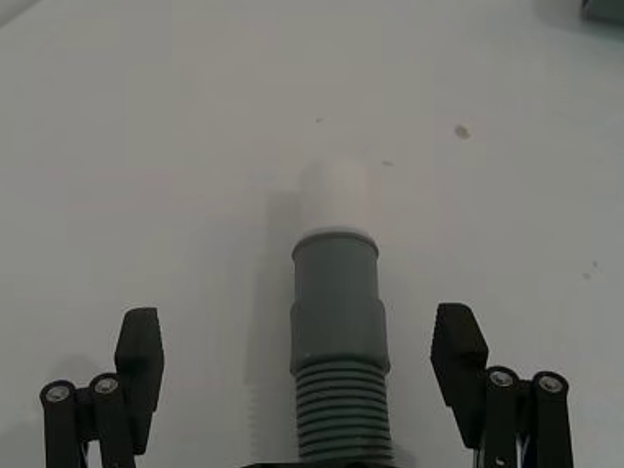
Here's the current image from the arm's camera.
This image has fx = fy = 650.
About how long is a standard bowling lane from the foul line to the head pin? It's about 18.3 metres, or 60 feet.
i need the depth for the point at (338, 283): around 171 millimeters
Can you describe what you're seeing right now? I see a grey-green hose end with a ribbed section and a pale tip lying between my two black gripper fingers, on a pale surface with a few small specks.
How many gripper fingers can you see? Two
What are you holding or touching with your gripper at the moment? My fingers are open and aren't gripping anything.
